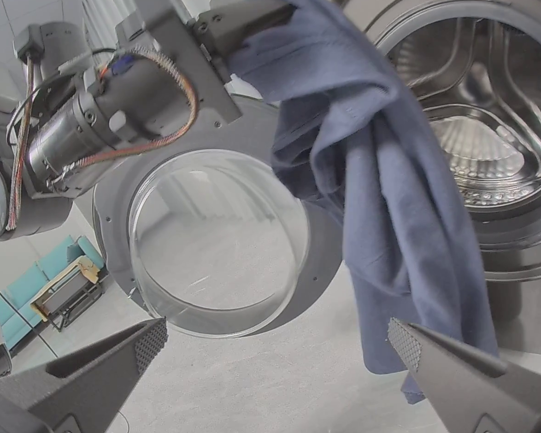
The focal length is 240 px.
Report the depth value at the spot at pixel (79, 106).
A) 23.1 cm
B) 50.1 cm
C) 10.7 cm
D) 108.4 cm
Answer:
C) 10.7 cm
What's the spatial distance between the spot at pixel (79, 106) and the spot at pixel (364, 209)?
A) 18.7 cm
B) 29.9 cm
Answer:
A) 18.7 cm
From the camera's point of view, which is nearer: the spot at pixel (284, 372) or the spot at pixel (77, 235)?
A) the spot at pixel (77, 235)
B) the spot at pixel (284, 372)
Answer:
B) the spot at pixel (284, 372)
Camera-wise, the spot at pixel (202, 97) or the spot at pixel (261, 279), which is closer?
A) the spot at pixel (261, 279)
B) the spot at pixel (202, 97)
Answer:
B) the spot at pixel (202, 97)
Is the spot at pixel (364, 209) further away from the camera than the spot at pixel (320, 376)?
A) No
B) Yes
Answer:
A) No
